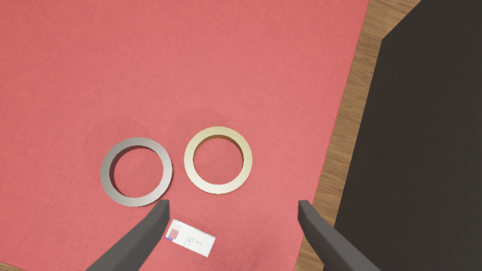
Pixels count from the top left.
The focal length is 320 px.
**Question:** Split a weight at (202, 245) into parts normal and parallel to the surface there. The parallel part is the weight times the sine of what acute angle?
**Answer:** approx. 0 degrees

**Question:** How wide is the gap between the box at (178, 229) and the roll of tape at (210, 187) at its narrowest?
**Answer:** approx. 53 mm

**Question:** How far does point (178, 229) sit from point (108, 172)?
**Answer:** approx. 129 mm

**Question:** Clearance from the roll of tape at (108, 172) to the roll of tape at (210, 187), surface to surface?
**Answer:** approx. 18 mm

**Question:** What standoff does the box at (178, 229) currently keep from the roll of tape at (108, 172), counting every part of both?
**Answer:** approx. 36 mm

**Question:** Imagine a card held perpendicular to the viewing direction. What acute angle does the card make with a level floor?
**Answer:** approx. 15 degrees

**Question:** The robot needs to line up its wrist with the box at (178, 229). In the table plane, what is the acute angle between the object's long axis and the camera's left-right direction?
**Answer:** approx. 23 degrees

